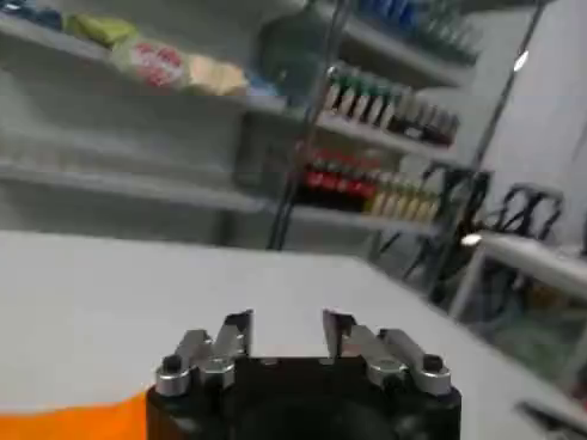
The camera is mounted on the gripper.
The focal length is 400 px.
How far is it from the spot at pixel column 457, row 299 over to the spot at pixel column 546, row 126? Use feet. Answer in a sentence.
The 3D distance between the spot at pixel column 457, row 299 and the spot at pixel column 546, row 126 comes to 6.6 ft.

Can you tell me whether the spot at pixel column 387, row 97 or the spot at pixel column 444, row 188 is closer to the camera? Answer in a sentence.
Comparing the spot at pixel column 387, row 97 with the spot at pixel column 444, row 188, the nearer to the camera is the spot at pixel column 387, row 97.

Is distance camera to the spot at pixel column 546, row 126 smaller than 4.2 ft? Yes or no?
No

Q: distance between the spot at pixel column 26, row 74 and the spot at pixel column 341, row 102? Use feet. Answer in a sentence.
The distance separating the spot at pixel column 26, row 74 and the spot at pixel column 341, row 102 is roughly 3.6 ft.

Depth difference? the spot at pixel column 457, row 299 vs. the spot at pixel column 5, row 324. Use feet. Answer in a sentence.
Relative to the camera, the spot at pixel column 457, row 299 is deeper than the spot at pixel column 5, row 324 by 5.2 ft.

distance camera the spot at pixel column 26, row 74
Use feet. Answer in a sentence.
From the lens, the spot at pixel column 26, row 74 is about 4.1 ft away.

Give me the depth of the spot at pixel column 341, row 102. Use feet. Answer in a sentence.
The depth of the spot at pixel column 341, row 102 is 5.0 ft.

